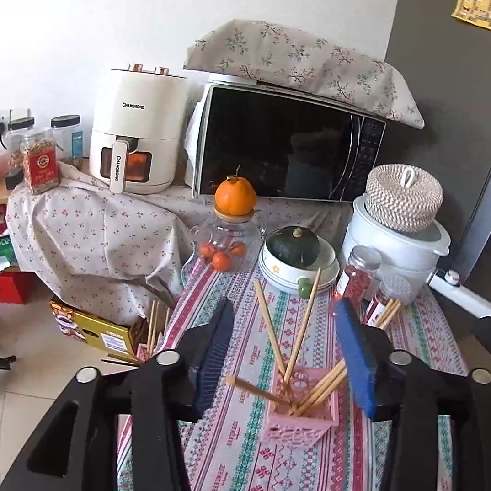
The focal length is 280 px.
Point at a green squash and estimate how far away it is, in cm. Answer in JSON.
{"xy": [298, 253], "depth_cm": 55.9}
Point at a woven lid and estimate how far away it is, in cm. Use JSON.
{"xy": [401, 221], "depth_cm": 49.7}
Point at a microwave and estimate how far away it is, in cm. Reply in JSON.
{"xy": [287, 147], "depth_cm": 62.9}
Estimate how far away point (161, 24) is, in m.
0.607
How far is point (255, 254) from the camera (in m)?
0.656
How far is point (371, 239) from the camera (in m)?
0.544
